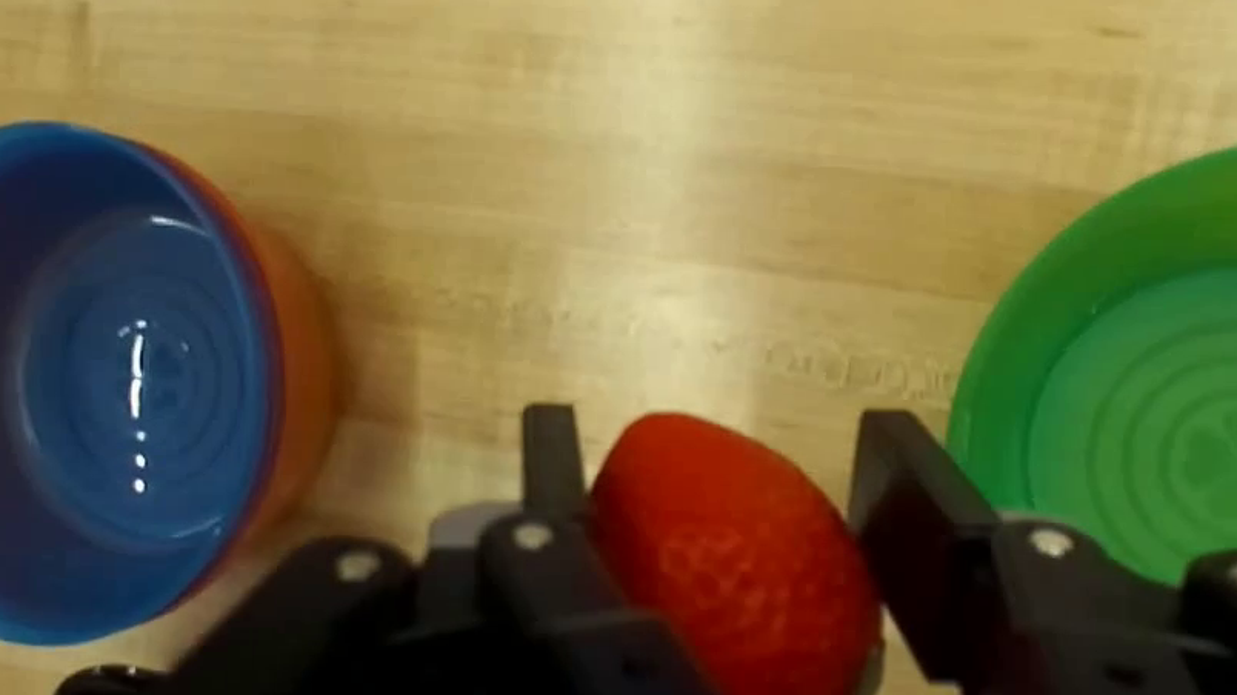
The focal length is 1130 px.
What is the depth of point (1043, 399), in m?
0.243
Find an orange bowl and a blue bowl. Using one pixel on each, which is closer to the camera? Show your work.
Orange bowl: at (302, 377), depth ≈ 26.5 cm
Blue bowl: at (156, 377), depth ≈ 29.8 cm
Depths: 26.5 < 29.8
Closer to the camera: orange bowl
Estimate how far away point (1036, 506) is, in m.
0.243
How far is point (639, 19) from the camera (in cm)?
27.6
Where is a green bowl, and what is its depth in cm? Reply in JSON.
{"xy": [1230, 411], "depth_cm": 23.3}
